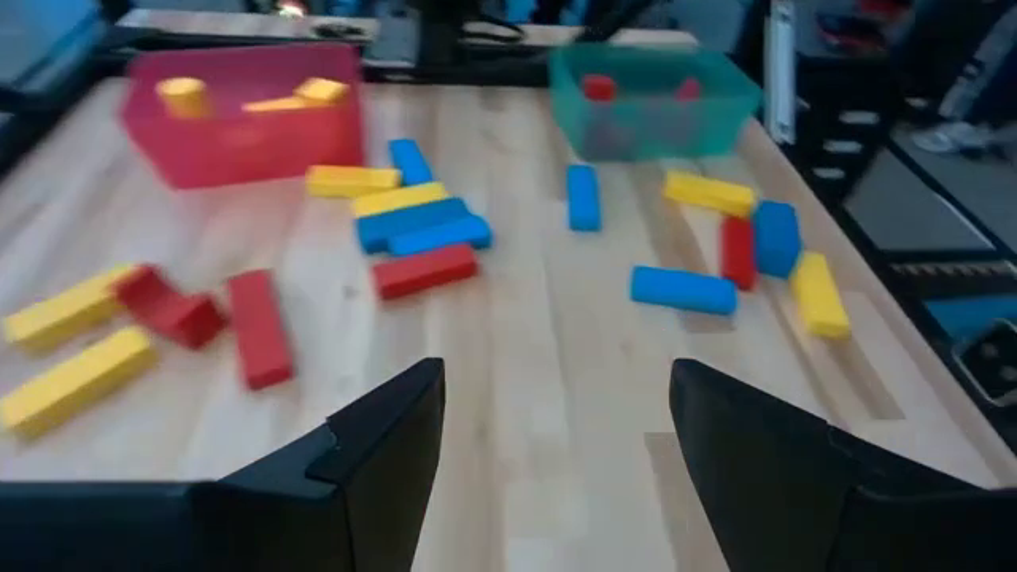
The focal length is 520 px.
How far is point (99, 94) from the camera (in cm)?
52.8
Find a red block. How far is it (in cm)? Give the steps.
Location: (439, 267)
Edge pixels: (375, 283), (474, 259)
Size in pixels = √((474 − 375)² + (283 − 259)²) = 102 px
True size ≈ 7.3 cm
Distance = focal length × true size ÷ size in pixels = 520 × 7.3 ÷ 102 = 37.2 cm
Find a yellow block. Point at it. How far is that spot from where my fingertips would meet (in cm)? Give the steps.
Where the fingertips would meet: at (561, 380), depth ≈ 11.0 cm
Yellow block: at (72, 386), depth ≈ 28.9 cm
Ahead = object depth − fingertip depth = 28.9 − 11.0 = 17.9 cm
Right of the fingertips ≈ -26.1 cm
Down from the fingertips ≈ 3.6 cm
Straight-line distance = √(ahead² + right² + down²) = √(17.9² + (-26.1)² + 3.6²) = 31.9 cm
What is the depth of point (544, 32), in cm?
70.2
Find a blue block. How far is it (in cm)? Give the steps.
Location: (687, 291)
Edge pixels: (632, 283), (736, 297)
Size in pixels = √((736 − 632)² + (297 − 283)²) = 105 px
True size ≈ 7.6 cm
Distance = focal length × true size ÷ size in pixels = 520 × 7.6 ÷ 105 = 37.6 cm
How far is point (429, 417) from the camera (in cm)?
8.9
